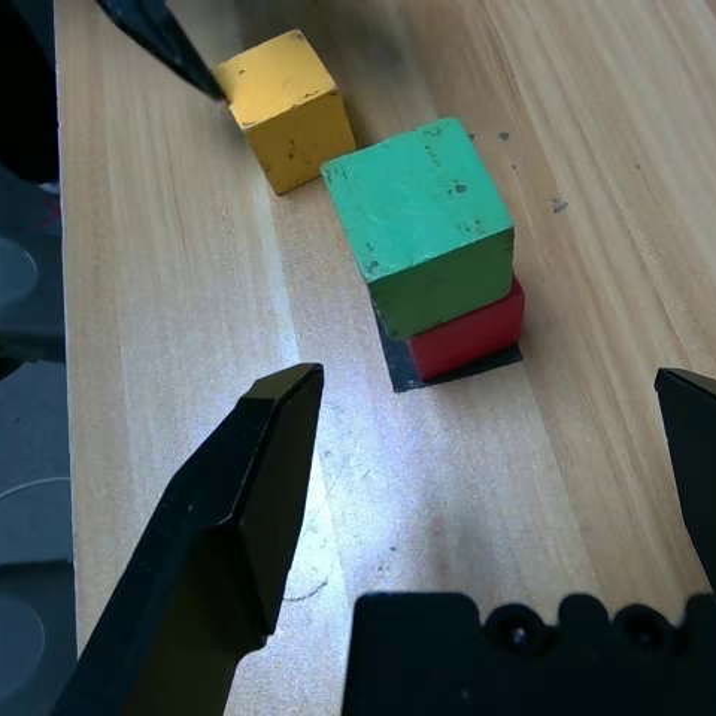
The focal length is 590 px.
Query: Turned a quarter turn clockwise, would the yellow block at (285, 97) sit above the red block at (490, 328) in the picture?
Result: yes
Query: For someone standing across from the camera and looking straight back at it, is the green block at (427, 223) to the left or right of the yellow block at (285, 97)?
Result: left
Query: To tow the red block at (490, 328) toward the nearer side edge of the picture, do you pull it left?
Result: no
